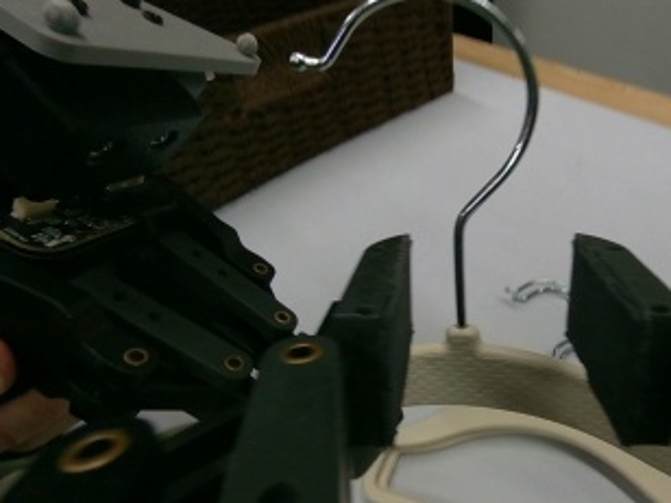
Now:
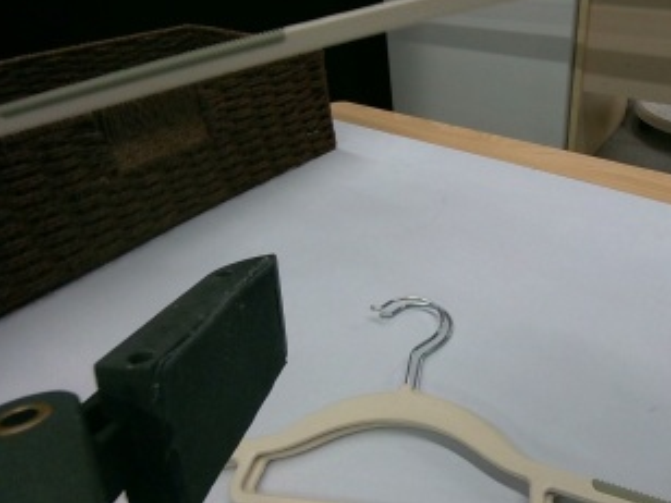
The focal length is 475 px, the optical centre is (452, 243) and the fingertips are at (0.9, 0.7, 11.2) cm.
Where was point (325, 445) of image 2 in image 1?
[458, 445]
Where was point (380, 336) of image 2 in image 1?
[513, 320]
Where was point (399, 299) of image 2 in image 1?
[537, 283]
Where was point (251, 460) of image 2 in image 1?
[386, 452]
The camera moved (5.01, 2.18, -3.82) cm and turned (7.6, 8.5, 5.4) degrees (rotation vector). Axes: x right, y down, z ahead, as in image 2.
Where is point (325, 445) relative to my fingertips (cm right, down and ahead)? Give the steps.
In image 1: (458, 445)
Lens distortion: small
Without the rotation = (458, 445) rotated by (-7.6, -8.5, -5.4) degrees = (409, 528)
Shift in x = 409 − 325 = 84 px
Pixels from centre = 409 − 452 = -43 px
Depth = (focal length × move right − pixels from centre × move ahead) / shift = (475 × 5.01 − (-43) × (-3.82)) / 84 = (2379.75 − 164.26) / 84 = 2215.49 / 84 = 26.4 cm
Right of the camera = (x − centre x) × depth / focal length = (325 − 452) × 26.4 / 475 = -7.1 cm
Down from the camera = (y − centre y) × depth / focal length = (445 − 243) × 26.4 / 475 = 11.2 cm
From the fingertips = (right, down, depth) − fingertips = (-7.1, 11.2, 26.4) − (0.9, 0.7, 11.2) = (-8.0, 10.5, 15.2) cm
Between the fingers? no
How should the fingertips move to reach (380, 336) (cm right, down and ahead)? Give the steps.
In image 1: (513, 320)
Lens distortion: small
Without the rotation = (513, 320) rotated by (-7.6, -8.5, -5.4) degrees = (453, 383)
Shift in x = 453 − 380 = 73 px
Pixels from centre = 453 − 452 = 1 px
Depth = (focal length × move right − pixels from centre × move ahead) / shift = (475 × 5.01 − 1 × (-3.82)) / 73 = (2379.75 − (-3.82)) / 73 = 2383.57 / 73 = 32.7 cm
Right of the camera = (x − centre x) × depth / focal length = (380 − 452) × 32.7 / 475 = -5.0 cm
Down from the camera = (y − centre y) × depth / focal length = (336 − 243) × 32.7 / 475 = 6.4 cm
From the fingertips = (right, down, depth) − fingertips = (-5.0, 6.4, 32.7) − (0.9, 0.7, 11.2) = (-5.9, 5.7, 21.5) cm
Between the fingers? no
